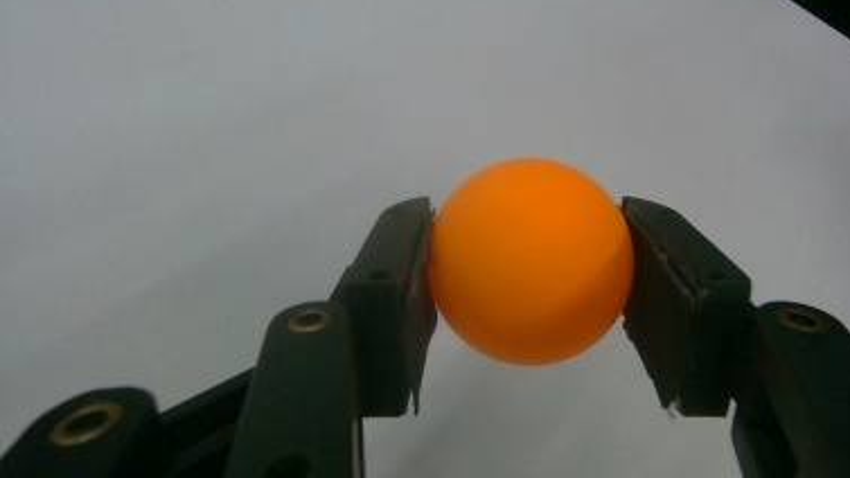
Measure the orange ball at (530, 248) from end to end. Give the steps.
Actual size ≈ 3.5 cm
Opposite edges: (530, 158), (530, 364)
Size in the image = 364 - 158 = 206 px
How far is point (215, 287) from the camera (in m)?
0.162
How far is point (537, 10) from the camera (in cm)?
30.6
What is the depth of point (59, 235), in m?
0.157
